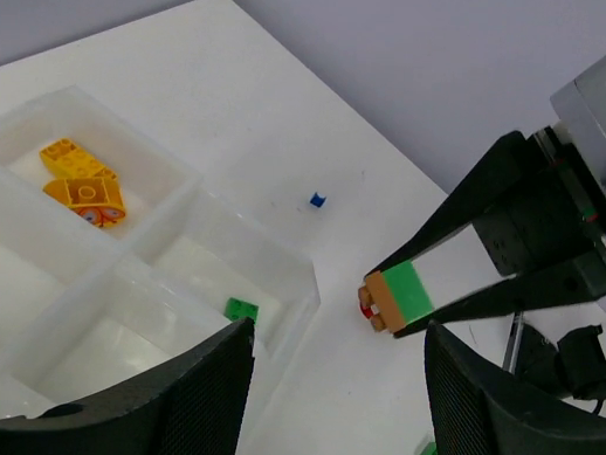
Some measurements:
To bring the tool in line with the green brick at (407, 289), nudge it right.
The remaining forward travel before the fingers are even with the green brick at (407, 289) is 6.9 cm.
